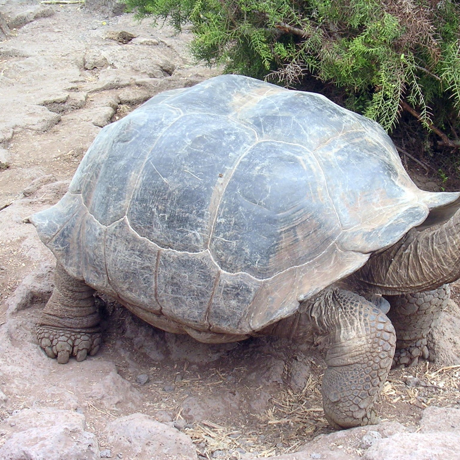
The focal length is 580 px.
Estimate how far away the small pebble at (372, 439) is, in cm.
258.4
